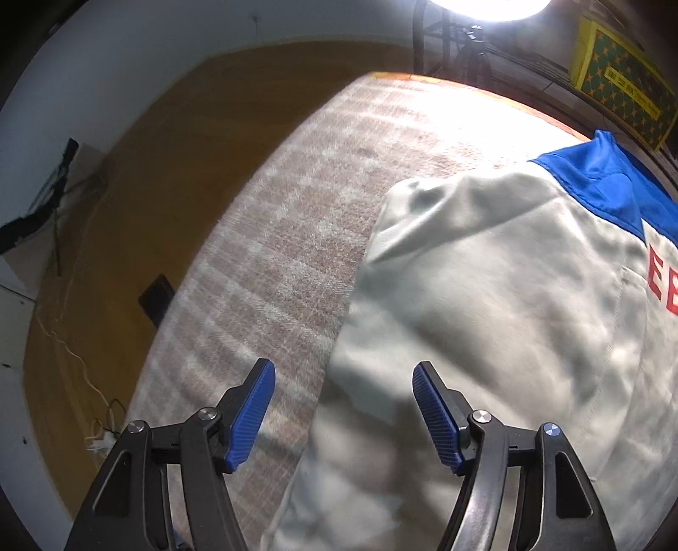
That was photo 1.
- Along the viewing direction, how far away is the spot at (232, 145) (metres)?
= 0.730
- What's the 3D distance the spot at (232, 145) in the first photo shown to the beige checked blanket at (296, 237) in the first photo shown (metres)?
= 0.777
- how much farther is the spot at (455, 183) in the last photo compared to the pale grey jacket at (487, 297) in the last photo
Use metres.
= 0.020
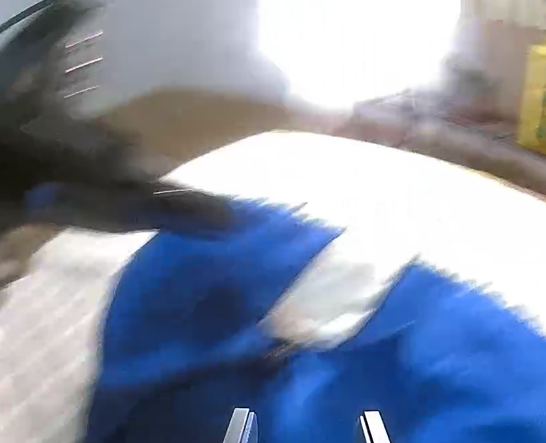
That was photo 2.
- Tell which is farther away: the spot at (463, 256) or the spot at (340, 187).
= spot at (340, 187)
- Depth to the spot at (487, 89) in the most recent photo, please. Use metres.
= 0.975
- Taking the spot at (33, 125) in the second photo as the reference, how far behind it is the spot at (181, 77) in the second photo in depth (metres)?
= 2.111
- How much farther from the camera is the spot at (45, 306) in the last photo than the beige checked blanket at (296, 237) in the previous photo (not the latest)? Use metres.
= 0.205
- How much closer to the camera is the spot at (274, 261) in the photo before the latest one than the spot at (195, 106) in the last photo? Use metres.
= 2.001
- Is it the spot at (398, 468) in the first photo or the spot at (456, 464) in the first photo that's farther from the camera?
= spot at (398, 468) in the first photo
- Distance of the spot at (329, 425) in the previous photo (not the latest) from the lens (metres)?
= 0.143
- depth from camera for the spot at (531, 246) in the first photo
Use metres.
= 0.131
